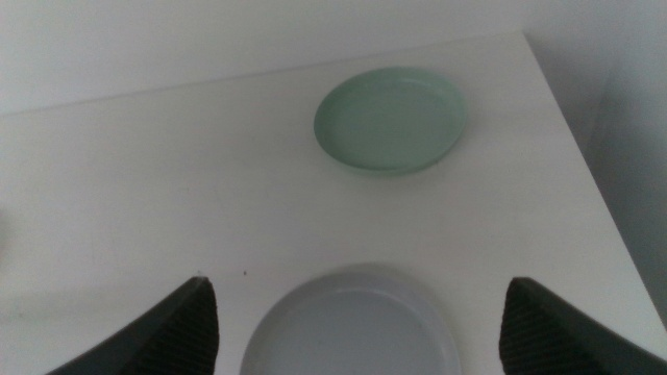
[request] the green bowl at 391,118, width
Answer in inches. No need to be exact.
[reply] About 7 inches
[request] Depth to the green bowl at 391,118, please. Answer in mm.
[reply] About 594 millimetres
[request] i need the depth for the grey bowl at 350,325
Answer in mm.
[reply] About 419 millimetres
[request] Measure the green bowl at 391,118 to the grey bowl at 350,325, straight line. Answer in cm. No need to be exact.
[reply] About 28 centimetres
